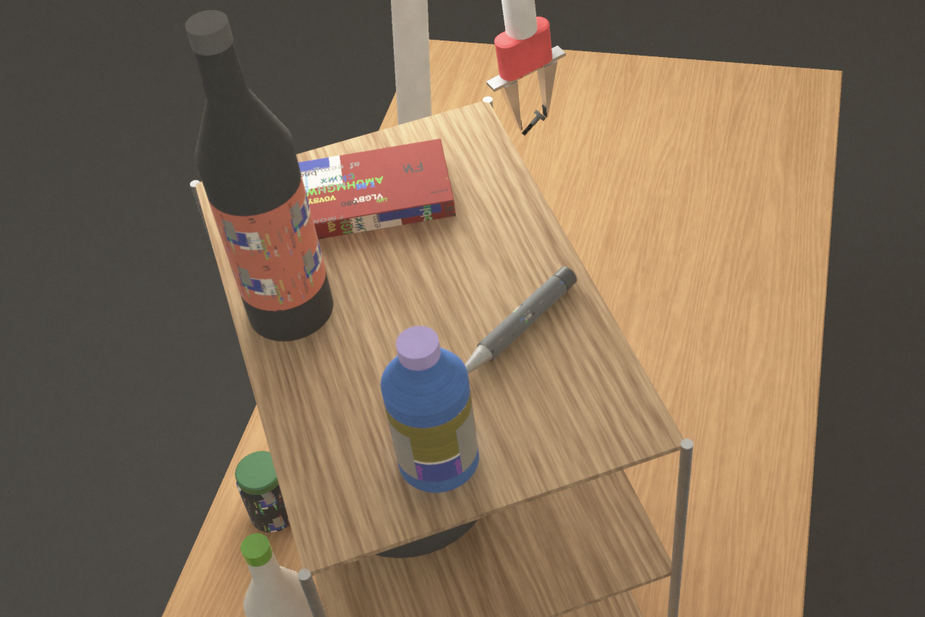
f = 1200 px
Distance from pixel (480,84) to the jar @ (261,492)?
0.98 m
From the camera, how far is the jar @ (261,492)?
I'd estimate 1.53 m.
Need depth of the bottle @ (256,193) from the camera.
Depth: 0.91 m.
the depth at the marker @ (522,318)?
Estimated at 1.01 m.
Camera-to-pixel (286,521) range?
Roughly 1.59 m from the viewpoint.
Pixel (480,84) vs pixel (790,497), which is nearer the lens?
Pixel (790,497) is closest.
